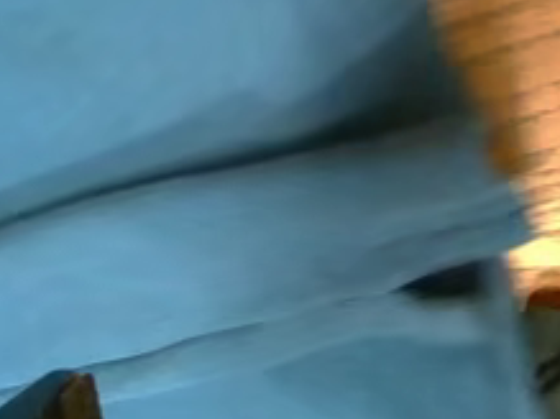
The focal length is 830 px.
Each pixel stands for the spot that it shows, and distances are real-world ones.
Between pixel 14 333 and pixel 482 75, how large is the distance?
0.160 m

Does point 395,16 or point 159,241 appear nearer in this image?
point 395,16

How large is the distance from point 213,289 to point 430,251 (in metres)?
0.063

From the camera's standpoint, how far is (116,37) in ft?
0.745

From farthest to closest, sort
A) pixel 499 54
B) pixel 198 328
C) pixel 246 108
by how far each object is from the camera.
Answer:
pixel 198 328, pixel 246 108, pixel 499 54

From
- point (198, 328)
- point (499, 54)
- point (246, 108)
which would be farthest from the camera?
point (198, 328)

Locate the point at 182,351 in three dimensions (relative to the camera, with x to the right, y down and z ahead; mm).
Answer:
(-28, 42, 256)

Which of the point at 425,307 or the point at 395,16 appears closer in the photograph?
the point at 395,16

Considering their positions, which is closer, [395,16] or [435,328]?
[395,16]

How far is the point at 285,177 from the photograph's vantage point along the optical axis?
227 millimetres

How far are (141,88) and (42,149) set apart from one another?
0.123ft

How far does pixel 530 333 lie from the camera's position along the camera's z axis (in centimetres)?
23.5

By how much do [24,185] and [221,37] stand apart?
0.077 metres

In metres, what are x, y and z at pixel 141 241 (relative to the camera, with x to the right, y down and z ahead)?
(-0.039, 0.009, 0.242)

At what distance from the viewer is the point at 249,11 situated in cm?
21.6

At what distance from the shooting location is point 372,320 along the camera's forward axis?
239 mm

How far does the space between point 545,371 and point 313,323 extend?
0.219ft

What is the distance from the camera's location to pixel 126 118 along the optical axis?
0.776 ft

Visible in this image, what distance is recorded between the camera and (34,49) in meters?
0.234

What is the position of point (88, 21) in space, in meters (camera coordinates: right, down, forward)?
(-0.052, -0.052, 0.227)

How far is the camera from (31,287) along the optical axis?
0.842ft

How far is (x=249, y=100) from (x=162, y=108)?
0.025m

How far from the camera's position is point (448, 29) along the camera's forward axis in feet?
0.679
